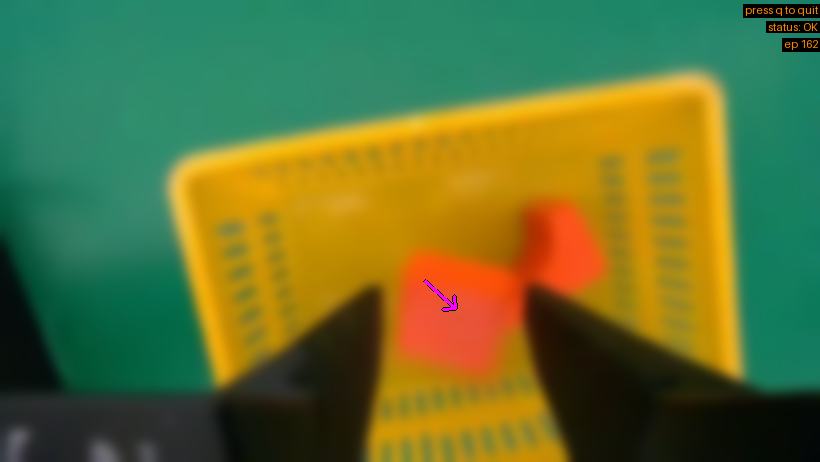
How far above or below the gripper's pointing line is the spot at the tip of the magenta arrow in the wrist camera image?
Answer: 1.4 cm down
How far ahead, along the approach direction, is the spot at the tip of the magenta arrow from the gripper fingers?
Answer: 2.4 cm
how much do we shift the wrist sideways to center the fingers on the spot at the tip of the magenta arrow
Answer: 0.4 cm right
